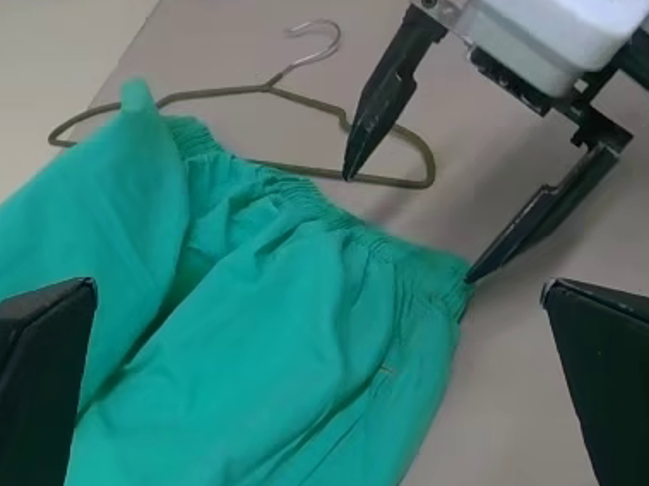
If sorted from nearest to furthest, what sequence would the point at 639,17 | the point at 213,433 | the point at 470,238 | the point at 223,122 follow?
the point at 639,17, the point at 213,433, the point at 470,238, the point at 223,122

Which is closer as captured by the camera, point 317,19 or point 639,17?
point 639,17

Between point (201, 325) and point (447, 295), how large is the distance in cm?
10.7

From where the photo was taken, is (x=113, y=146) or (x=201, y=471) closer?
(x=201, y=471)

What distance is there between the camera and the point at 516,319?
0.989 ft

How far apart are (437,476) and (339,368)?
2.12 inches

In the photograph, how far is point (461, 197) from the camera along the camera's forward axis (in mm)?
365

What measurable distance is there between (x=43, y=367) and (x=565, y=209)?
23.8cm

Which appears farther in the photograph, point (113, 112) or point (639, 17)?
point (113, 112)

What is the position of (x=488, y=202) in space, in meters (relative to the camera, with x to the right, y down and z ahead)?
(0.084, -0.020, 0.359)

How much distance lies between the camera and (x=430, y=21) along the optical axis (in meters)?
0.28

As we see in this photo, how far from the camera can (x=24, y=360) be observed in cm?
7.1

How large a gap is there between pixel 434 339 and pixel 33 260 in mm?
173

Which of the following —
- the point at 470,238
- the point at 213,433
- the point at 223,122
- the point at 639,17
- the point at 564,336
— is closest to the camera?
the point at 564,336

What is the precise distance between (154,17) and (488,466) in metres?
0.50

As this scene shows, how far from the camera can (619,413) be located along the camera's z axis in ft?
0.29

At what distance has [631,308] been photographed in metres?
0.09

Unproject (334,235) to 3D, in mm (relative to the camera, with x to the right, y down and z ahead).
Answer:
(4, -3, 314)

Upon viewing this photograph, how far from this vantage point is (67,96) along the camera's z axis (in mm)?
512

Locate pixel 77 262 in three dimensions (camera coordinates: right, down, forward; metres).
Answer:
(-0.109, 0.009, 0.287)

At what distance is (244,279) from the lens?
0.995 feet

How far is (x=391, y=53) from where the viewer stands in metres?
0.30

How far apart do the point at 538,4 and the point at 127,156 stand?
19.0 centimetres
